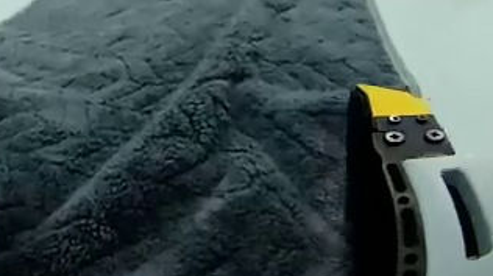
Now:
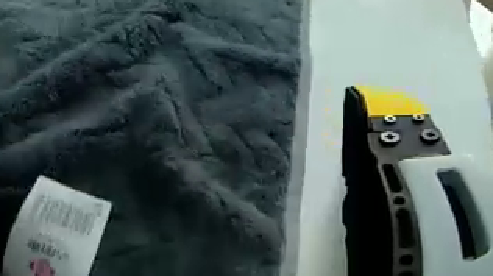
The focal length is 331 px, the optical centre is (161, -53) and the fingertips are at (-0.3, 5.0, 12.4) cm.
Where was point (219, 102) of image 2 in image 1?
[337, 178]
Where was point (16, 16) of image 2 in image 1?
[29, 108]
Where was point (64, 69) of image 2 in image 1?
[111, 186]
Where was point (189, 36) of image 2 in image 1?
[264, 96]
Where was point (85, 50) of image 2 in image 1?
[135, 154]
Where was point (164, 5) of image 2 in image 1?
[224, 63]
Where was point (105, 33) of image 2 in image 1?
[155, 119]
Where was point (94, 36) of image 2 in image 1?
[140, 126]
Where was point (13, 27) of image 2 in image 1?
[27, 125]
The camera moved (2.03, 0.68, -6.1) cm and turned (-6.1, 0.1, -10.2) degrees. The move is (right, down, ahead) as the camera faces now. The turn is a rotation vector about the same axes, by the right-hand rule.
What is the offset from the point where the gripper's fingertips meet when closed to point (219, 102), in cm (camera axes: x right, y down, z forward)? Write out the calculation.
Match in image 1: (337, 178)
Lens distortion: too large to triangulate
Depth ≈ 16.0 cm
Right of the camera ≈ 3.1 cm
Down from the camera ≈ 8.2 cm
From the fingertips = (right, down, depth) - fingertips = (3.1, 8.2, 16.0) - (-0.3, 5.0, 12.4) = (3.4, 3.2, 3.6) cm
If I closed now, would that point be between the fingertips? no
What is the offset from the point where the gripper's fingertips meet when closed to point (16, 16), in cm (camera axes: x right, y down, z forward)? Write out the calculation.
Match in image 1: (29, 108)
Lens distortion: too large to triangulate
Depth ≈ 22.9 cm
Right of the camera ≈ -11.0 cm
Down from the camera ≈ 5.2 cm
From the fingertips = (right, down, depth) - fingertips = (-11.0, 5.2, 22.9) - (-0.3, 5.0, 12.4) = (-10.7, 0.2, 10.5) cm
If I closed now, would that point be between the fingertips? no
